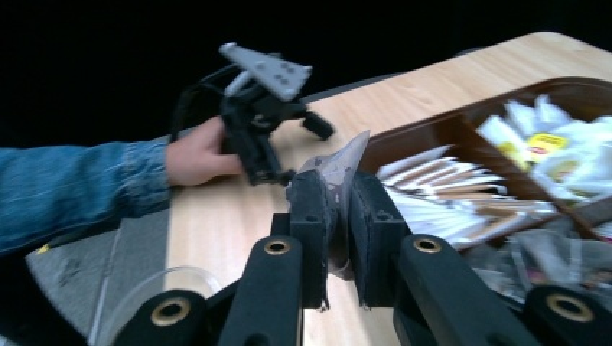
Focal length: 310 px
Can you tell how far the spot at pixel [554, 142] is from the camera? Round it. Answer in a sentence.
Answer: I'd say 10 inches.
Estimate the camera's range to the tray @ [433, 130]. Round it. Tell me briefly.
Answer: 12 inches, roughly.
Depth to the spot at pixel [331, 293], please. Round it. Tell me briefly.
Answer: 10 inches.
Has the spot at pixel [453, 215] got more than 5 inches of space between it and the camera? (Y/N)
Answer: Y.
